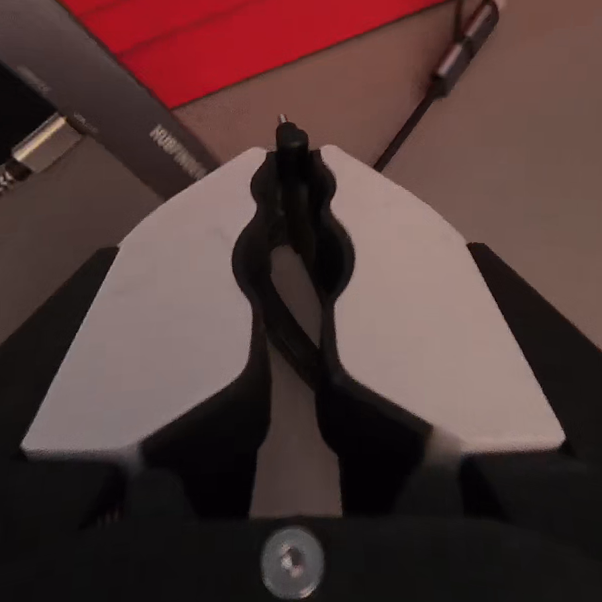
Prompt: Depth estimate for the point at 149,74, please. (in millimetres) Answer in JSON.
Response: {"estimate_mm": 237}

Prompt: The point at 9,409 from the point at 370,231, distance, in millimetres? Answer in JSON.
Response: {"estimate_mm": 62}

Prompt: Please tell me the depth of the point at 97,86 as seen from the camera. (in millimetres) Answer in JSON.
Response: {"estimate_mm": 99}

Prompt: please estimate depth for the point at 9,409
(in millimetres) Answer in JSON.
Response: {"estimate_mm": 73}

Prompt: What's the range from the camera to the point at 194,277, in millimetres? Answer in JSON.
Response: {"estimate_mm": 89}

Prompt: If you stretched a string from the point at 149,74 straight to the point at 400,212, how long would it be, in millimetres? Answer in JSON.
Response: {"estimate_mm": 186}

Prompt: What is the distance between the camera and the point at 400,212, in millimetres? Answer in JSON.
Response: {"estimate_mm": 102}

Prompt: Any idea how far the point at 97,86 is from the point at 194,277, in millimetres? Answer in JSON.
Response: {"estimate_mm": 45}

